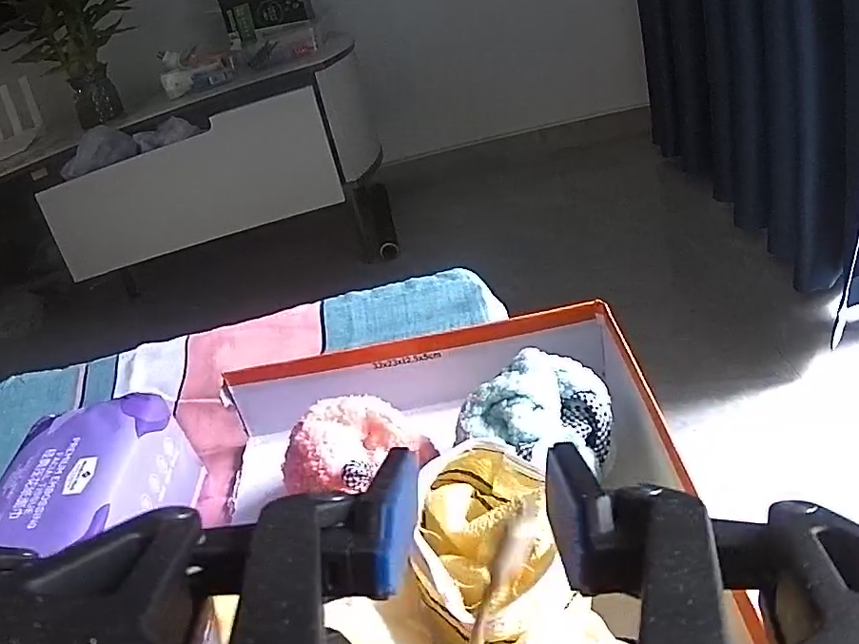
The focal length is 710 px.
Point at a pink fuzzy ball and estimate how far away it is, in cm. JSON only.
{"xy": [339, 442], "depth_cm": 30.6}
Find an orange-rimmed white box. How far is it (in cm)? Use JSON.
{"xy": [428, 374], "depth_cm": 40.7}
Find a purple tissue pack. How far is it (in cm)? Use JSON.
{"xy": [90, 468], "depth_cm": 31.0}
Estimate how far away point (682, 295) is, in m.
1.180
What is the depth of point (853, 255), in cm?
89.6
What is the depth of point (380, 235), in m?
1.572
